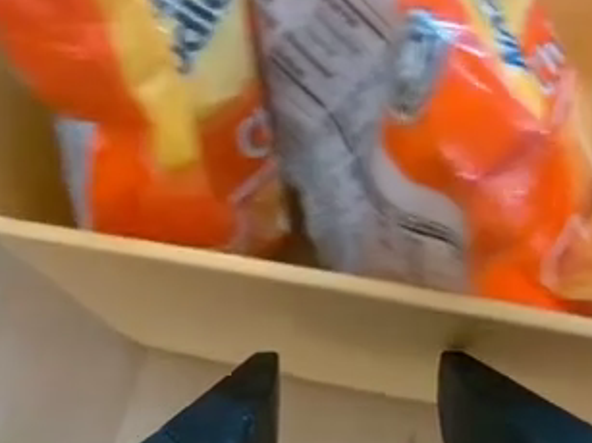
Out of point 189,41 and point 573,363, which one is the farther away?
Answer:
point 189,41
